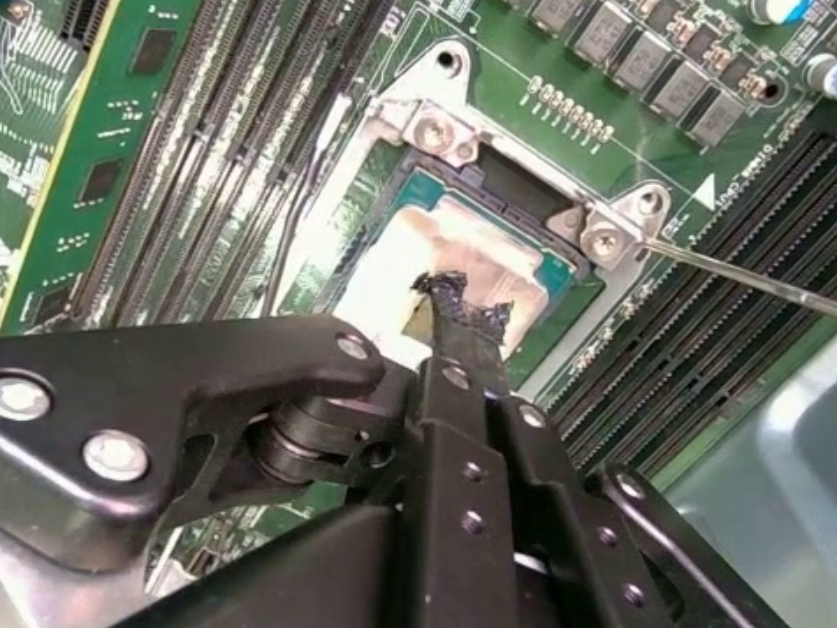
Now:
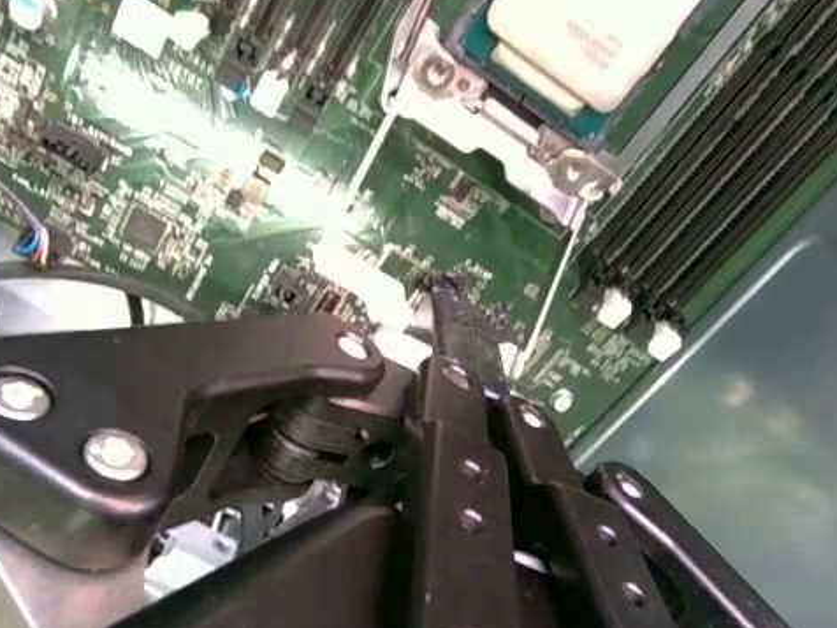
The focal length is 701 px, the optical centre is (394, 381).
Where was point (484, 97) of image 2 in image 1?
hidden
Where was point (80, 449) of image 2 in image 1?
on the gripper
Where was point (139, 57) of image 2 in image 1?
hidden
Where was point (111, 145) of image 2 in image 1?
out of view
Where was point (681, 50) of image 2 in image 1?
[536, 340]
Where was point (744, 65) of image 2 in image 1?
[604, 352]
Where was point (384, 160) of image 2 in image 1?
hidden
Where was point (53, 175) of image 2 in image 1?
out of view
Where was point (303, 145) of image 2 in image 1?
hidden
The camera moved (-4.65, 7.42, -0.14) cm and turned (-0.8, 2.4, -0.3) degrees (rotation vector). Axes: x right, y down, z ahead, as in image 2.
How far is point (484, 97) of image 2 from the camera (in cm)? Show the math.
Match in image 1: hidden, so can't triangulate
Depth ≈ 18.6 cm
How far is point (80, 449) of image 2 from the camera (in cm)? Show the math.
Match in image 1: it moves with the camera, so can't triangulate
Depth ≈ 6.8 cm
